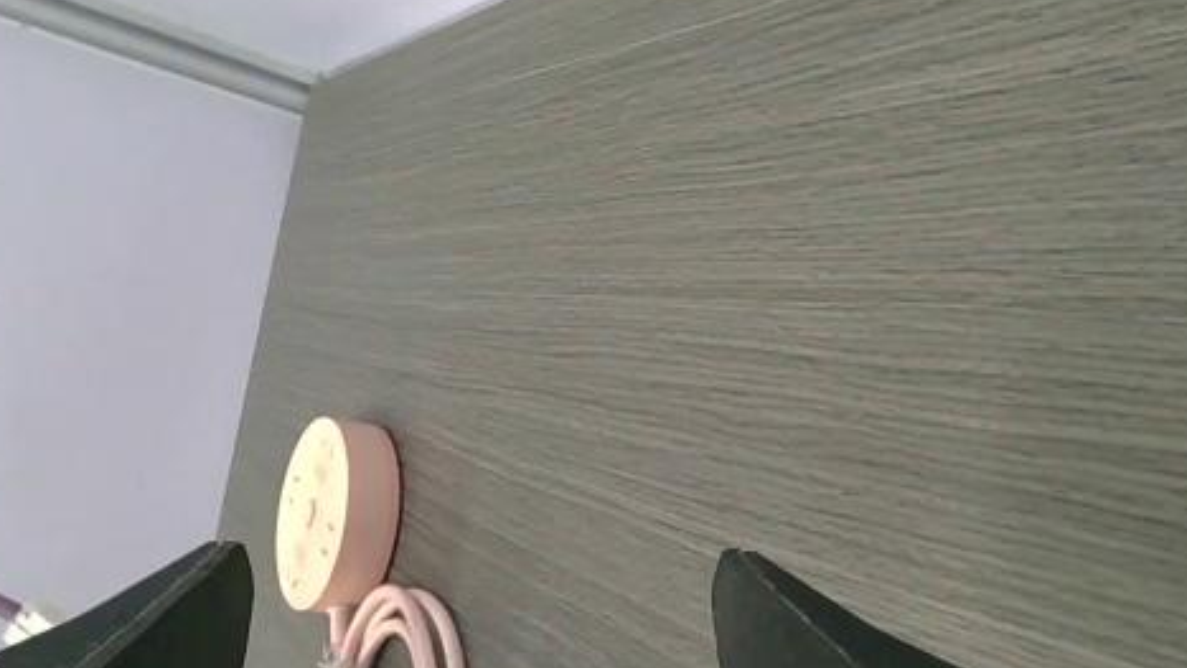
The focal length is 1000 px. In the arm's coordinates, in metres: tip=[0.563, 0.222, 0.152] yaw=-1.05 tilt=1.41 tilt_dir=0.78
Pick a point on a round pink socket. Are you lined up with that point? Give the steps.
Round pink socket: pixel (329, 514)
Where the gripper would land, going straight down: (992, 656)
Offset right in the image ≈ -0.311 m
Offset up in the image ≈ 0.115 m
Image right, in the arm's axes = (cos(yaw), sin(yaw)) = (cos(-1.05), sin(-1.05)) = (0.498, -0.867)
Image up, in the arm's axes = (-sin(yaw), cos(yaw)) = (0.867, 0.498)
Move = offset right × image right + offset up × image up = -0.311 × (0.498, -0.867) + 0.115 × (0.867, 0.498) = (-0.055, 0.327) m
New position = tip + move = (0.563, 0.222) + (-0.055, 0.327) = (0.508, 0.549) m
Length of the move = √((-0.055)² + 0.327²) = 0.332 m
Lined up (within 0.02 m)? 0.332 ≥ 0.02, so no
